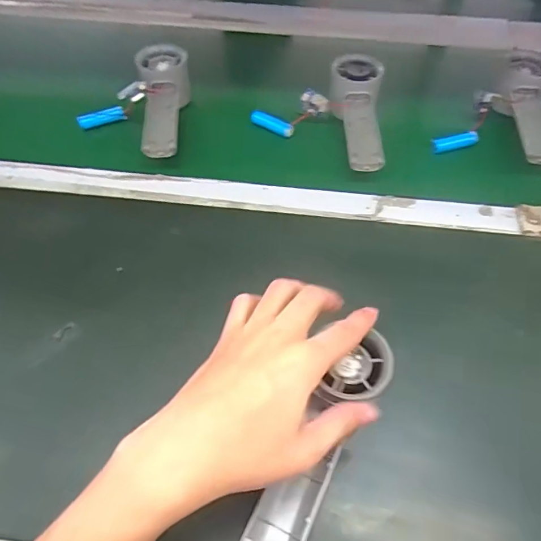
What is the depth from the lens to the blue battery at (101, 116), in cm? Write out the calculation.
Edges: (77, 124), (124, 111)
Physical size across the view: about 5.9 cm
Size in the image = sqrt((124 - 77)^2 + (124 - 111)^2) = 49 px
Focal length: about 450 px
Distance from the camera = focal length * physical size / size in the image = 450 * 5.9 / 49 = 54.2 cm
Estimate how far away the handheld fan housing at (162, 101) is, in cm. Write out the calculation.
Edges: (160, 44), (168, 157)
Physical size across the view: about 13.5 cm
Size in the image = sqrt((168 - 160)^2 + (157 - 44)^2) = 113 px
Distance from the camera = focal length * physical size / size in the image = 450 * 13.5 / 113 = 53.8 cm
